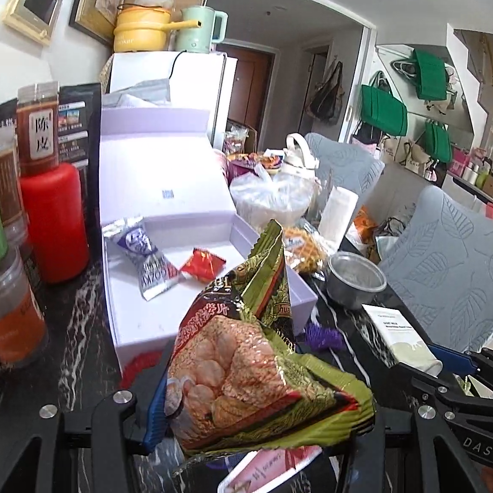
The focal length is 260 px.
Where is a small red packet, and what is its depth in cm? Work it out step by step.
Pixel: (204, 266)
Edges: (196, 278), (210, 252)
Size in pixels = sqrt((210 - 196)**2 + (278 - 252)**2) = 30 px
Real size ~ 4.0 cm
Distance = focal length * real size / size in pixels = 260 * 4.0 / 30 = 34.7 cm
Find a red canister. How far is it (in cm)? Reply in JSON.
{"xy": [50, 195], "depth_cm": 24.0}
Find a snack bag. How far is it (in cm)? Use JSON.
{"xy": [239, 389], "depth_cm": 6.4}
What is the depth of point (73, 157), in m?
0.32
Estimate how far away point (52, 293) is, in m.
0.29
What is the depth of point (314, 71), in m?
2.22
